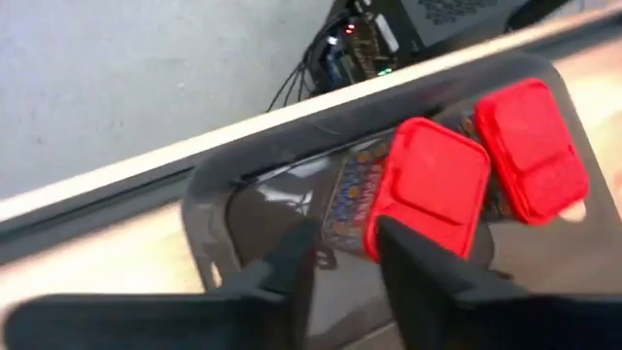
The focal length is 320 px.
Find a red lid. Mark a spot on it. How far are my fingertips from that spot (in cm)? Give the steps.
Where the fingertips would meet: at (342, 233), depth ≈ 11.0 cm
Red lid: at (437, 163), depth ≈ 13.2 cm
Ahead = object depth − fingertip depth = 13.2 − 11.0 = 2.2 cm
Right of the fingertips ≈ 4.2 cm
Down from the fingertips ≈ -2.5 cm
Distance = √(ahead² + right² + down²) = √(2.2² + 4.2² + (-2.5)²) = 5.4 cm
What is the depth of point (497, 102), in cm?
14.3
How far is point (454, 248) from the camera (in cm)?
13.1
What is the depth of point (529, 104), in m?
0.147
